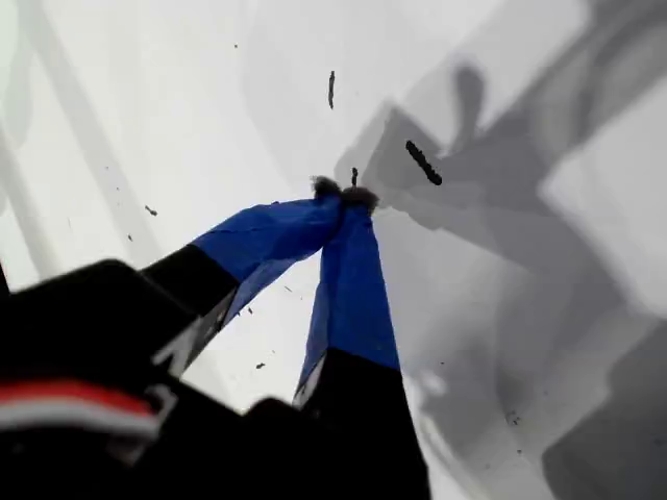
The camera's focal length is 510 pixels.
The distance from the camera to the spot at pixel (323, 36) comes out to 7 inches.
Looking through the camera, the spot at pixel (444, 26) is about 6 inches away.
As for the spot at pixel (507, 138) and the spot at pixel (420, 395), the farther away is the spot at pixel (420, 395).
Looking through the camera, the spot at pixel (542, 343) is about 6 inches away.
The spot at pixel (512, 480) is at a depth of 7 inches.
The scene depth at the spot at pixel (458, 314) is 7 inches.
